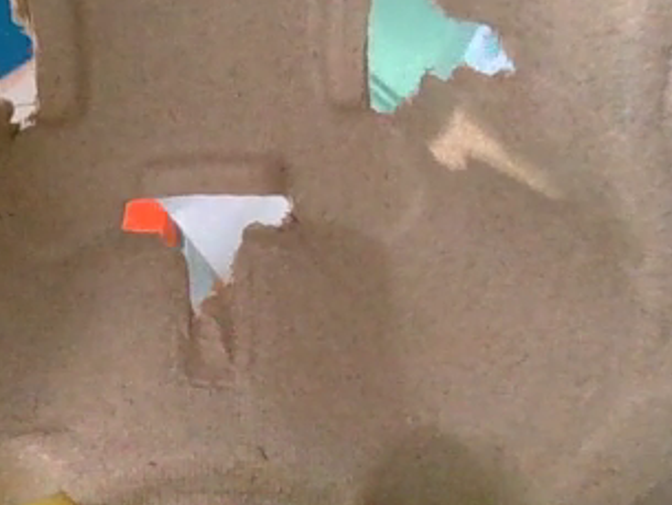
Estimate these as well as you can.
Q1. For this image, is pixel (x=245, y=325) less than 9 inches away from the camera? Return a boolean.
A1. true

Q2. Depth of pixel (x=633, y=301) from the viewer? Report lengths in inches. Round it. Reply in plain English.
A2. 3 inches or so.

Q3. Tell me the distance between the camera and pixel (x=406, y=457). Report lengths in inches. Round it. Reply in plain English.
A3. Maybe 4 inches.

Q4. How much is the distance from pixel (x=245, y=325) to pixel (x=34, y=495)? Report lengths in inches. Round it. Reply in plain English.
A4. Roughly 1 inch.

Q5. How much is the distance from pixel (x=633, y=301) to pixel (x=406, y=457)? Report lengths in inches. Round it. Reply in plain English.
A5. Approximately 1 inch.

Q6. Pixel (x=360, y=501) — depth? Report lengths in inches. Round it. Reply in plain English.
A6. I'd estimate 3 inches.

